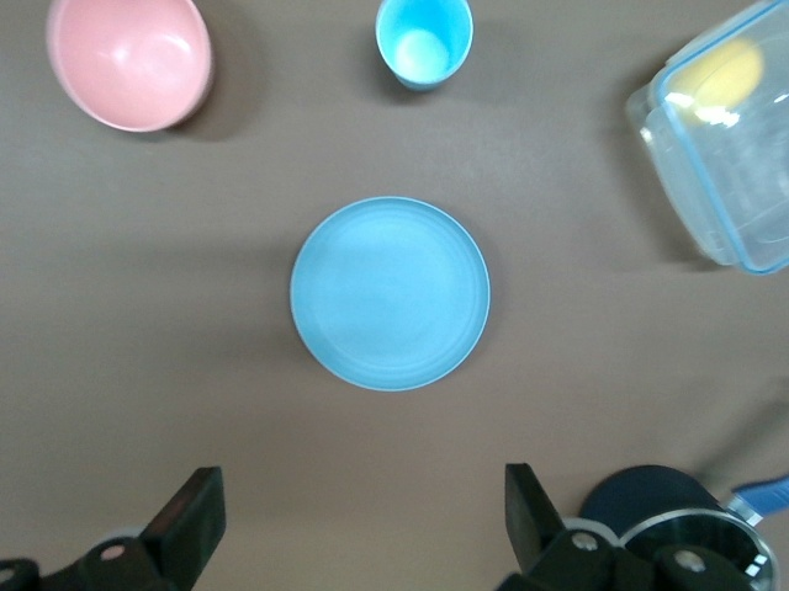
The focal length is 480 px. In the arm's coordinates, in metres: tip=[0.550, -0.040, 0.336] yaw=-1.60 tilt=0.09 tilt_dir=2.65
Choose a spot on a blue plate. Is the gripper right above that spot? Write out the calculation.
Blue plate: at (390, 286)
Where the gripper would land: (397, 290)
Gap right in the picture ≈ -0.008 m
Gap up in the picture ≈ 0.005 m
Picture right, in the arm's axes = (cos(yaw), sin(yaw)) = (cos(-1.60), sin(-1.60)) = (-0.029, -1.000)
Picture up, in the arm's axes = (-sin(yaw), cos(yaw)) = (1.000, -0.029)
Move = gap right · picture right + gap up · picture up = -0.008 · (-0.029, -1.000) + 0.005 · (1.000, -0.029) = (0.005, 0.008) m
Target = tip + move = (0.550, -0.040) + (0.005, 0.008) = (0.555, -0.032) m
Length of the move = √(0.005² + 0.008²) = 0.009 m
Lined up (within 0.02 m)? 0.009 < 0.02, so yes
